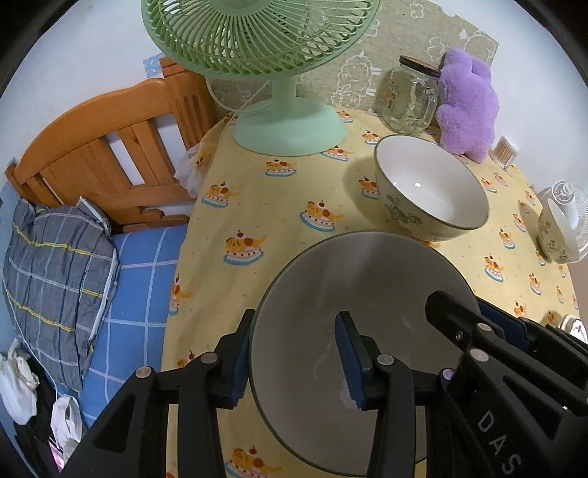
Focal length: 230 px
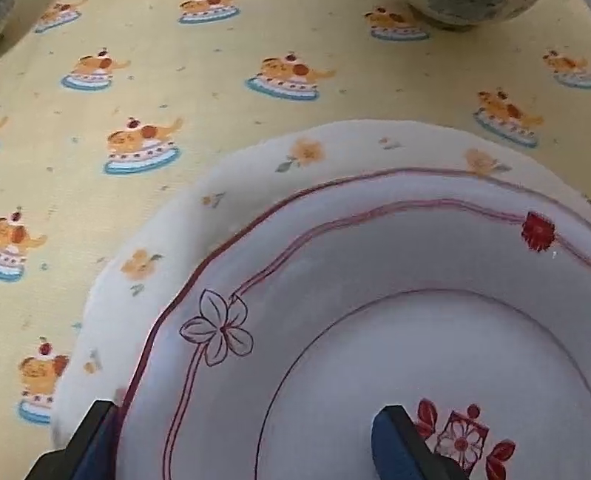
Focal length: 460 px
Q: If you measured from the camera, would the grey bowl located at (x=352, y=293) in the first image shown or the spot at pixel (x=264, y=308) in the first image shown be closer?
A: the spot at pixel (x=264, y=308) in the first image shown
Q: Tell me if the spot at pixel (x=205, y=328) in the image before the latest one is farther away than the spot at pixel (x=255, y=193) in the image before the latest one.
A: nope
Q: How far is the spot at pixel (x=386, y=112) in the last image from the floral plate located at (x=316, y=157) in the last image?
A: 8.4 cm
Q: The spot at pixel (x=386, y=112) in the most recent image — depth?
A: 21.4 cm
